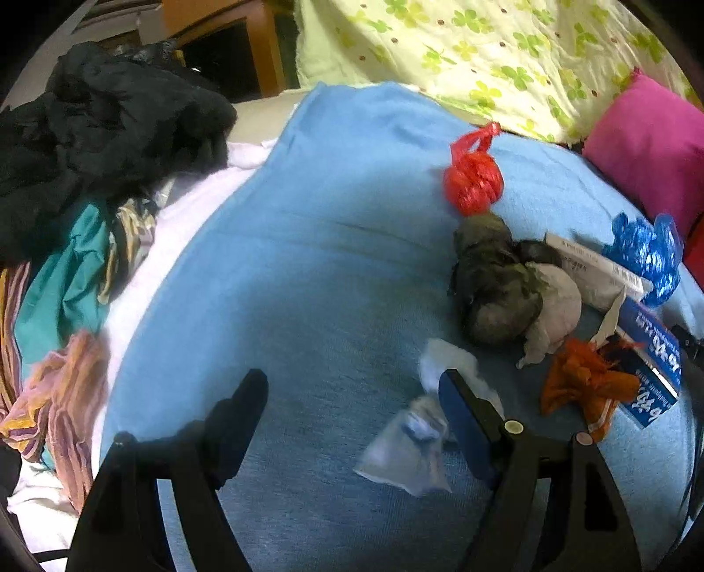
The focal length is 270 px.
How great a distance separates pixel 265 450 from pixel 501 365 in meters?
0.152

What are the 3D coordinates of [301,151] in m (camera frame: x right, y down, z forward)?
(-0.080, -0.241, 0.379)

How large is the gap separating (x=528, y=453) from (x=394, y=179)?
1.000 feet

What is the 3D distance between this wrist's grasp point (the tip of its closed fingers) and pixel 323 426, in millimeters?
39

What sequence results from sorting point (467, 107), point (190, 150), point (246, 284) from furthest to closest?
1. point (467, 107)
2. point (190, 150)
3. point (246, 284)

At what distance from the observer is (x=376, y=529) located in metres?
0.102

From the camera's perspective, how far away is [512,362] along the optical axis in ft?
0.487

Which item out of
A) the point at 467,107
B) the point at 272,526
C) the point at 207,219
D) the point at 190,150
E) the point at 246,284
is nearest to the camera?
the point at 272,526

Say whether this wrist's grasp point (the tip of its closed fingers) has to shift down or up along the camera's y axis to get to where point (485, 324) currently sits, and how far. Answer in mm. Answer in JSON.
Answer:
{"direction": "up", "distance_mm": 21}

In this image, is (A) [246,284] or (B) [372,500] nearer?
(B) [372,500]

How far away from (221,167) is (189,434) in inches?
19.70

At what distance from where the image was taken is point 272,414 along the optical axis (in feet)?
0.476

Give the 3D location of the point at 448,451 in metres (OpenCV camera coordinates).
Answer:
(0.052, 0.080, 0.122)

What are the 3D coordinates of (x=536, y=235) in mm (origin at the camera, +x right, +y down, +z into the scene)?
(186, -66, 218)

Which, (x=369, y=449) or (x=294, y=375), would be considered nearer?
(x=369, y=449)

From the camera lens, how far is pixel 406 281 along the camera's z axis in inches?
7.74

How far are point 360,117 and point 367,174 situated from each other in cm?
19.1

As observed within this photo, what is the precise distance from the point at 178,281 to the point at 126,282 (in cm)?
12.0

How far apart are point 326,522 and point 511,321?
150mm

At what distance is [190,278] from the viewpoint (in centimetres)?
22.1

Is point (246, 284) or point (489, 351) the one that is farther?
point (246, 284)

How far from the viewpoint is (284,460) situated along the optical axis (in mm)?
128

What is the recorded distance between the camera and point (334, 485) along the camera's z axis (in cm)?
11.9

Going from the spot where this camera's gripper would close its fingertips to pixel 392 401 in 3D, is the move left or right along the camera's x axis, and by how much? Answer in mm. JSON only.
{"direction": "right", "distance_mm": 23}

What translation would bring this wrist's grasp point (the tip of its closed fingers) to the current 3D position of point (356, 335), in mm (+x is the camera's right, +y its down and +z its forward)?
(3, -13, 42)

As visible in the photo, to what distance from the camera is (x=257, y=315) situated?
0.619 feet

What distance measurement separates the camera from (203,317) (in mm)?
192
